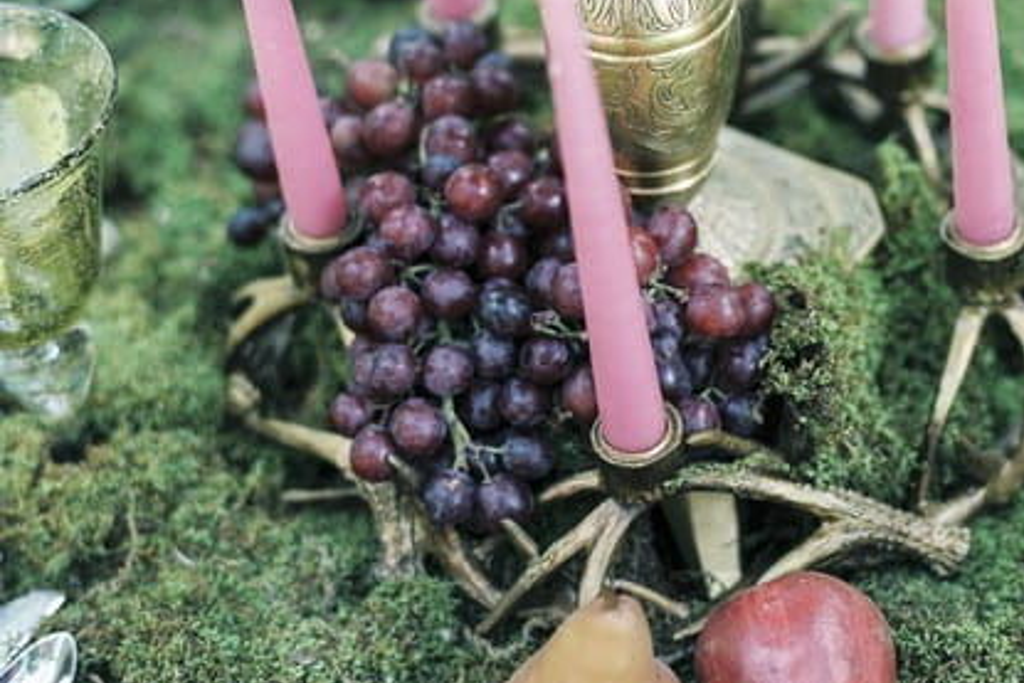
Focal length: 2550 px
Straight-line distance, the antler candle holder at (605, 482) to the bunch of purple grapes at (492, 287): 8.4 cm.
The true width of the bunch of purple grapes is 14.7 cm.
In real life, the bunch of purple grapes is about 21.8 cm long.
